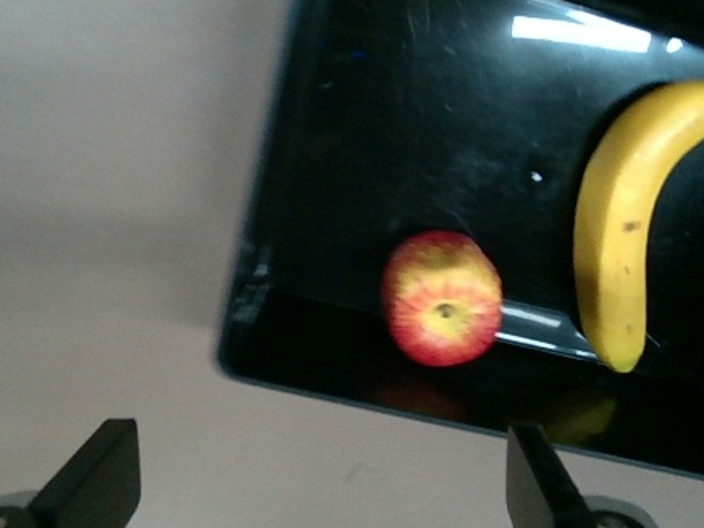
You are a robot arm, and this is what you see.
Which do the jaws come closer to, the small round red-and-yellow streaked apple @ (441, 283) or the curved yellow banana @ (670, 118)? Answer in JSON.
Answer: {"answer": "small round red-and-yellow streaked apple"}
